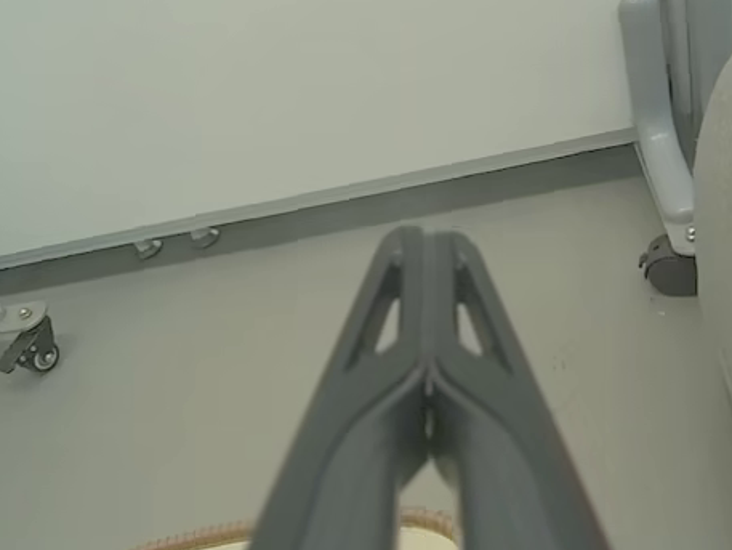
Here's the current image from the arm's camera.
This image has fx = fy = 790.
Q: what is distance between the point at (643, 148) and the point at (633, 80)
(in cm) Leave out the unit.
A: 7.1
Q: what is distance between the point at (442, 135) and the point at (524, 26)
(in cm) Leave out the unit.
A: 15.6
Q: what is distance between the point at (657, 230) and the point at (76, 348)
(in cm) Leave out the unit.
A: 70.1
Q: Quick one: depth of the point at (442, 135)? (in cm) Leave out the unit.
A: 87.7
